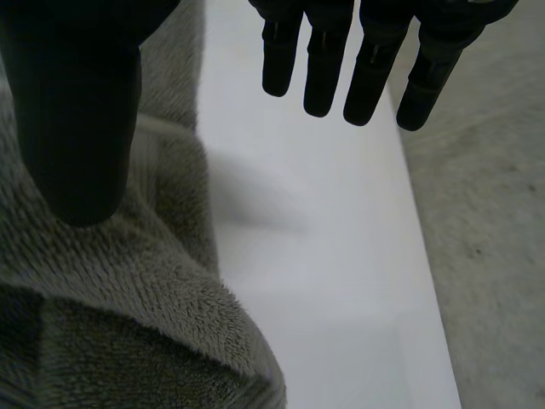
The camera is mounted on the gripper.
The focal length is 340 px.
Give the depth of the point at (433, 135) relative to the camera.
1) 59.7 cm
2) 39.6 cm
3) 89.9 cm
1
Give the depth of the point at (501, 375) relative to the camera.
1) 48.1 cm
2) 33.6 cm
1
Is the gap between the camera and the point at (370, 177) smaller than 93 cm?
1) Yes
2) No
1
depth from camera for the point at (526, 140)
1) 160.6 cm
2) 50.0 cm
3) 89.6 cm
2
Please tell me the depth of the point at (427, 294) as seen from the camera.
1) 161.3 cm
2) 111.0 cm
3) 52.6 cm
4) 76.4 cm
3
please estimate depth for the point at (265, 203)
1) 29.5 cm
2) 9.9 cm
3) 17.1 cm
1
